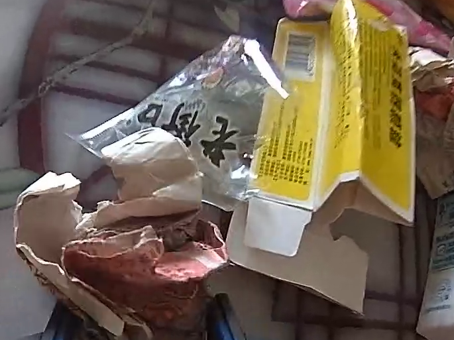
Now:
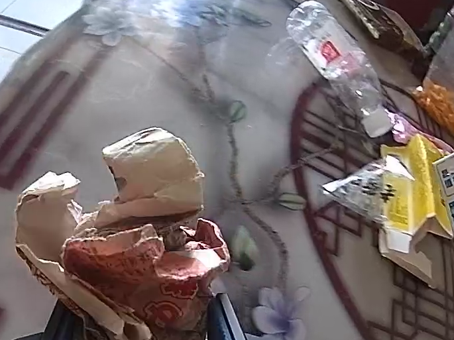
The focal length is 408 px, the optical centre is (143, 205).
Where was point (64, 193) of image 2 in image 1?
moved
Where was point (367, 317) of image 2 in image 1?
out of view
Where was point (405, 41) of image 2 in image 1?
out of view
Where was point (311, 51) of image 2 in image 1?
out of view
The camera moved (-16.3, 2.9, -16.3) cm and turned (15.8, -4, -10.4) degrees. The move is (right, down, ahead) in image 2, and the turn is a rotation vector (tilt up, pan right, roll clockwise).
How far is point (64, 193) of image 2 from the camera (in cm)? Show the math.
In image 1: it moved, so can't triangulate
Estimated depth ~ 10.4 cm
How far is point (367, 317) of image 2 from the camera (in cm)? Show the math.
In image 1: out of view, so can't triangulate
Estimated depth ~ 27.2 cm
